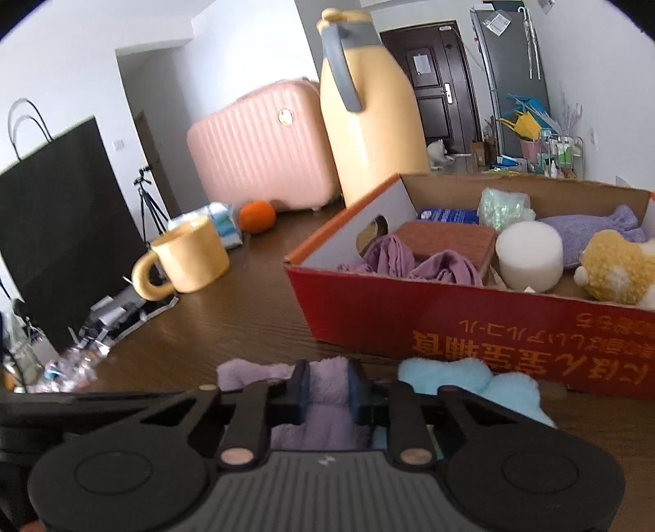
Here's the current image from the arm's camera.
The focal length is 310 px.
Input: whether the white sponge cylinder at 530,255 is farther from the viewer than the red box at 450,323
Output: Yes
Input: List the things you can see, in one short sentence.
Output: I can see a red cardboard box of small items, a yellow mug, a yellow thermos, a pink case, a black paper bag, a small tripod, an orange fruit, and purple and blue cloths.
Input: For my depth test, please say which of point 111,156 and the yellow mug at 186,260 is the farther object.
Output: Point 111,156
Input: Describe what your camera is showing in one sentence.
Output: My black gripper is in front of a dark wooden table with soft cloths, an open red box of assorted items, a mug, a thermos and a pink case, with a door and a grey fridge in the background.
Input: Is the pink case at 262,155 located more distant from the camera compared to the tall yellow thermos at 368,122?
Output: Yes
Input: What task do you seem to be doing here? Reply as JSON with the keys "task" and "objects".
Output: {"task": "handling small cloths on a table beside an open box, possibly to pick them up or tidy them", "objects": ["purple cloth", "light blue cloth", "red cardboard box"]}
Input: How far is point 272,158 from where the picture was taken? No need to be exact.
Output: 19 inches
